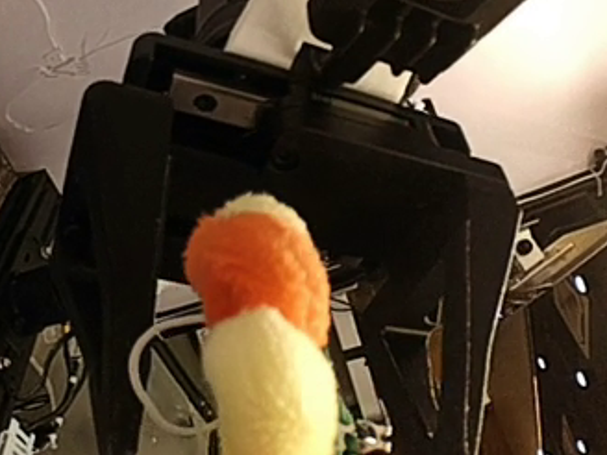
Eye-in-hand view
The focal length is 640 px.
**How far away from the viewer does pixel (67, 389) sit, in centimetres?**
Approx. 65.9cm.

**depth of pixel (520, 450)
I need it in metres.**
Approx. 5.031m.

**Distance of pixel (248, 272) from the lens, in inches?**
Approx. 2.6in.

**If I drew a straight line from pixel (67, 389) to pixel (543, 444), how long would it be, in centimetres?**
Approx. 528.6cm.

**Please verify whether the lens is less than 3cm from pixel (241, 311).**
No.

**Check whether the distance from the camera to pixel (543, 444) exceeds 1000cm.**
No.

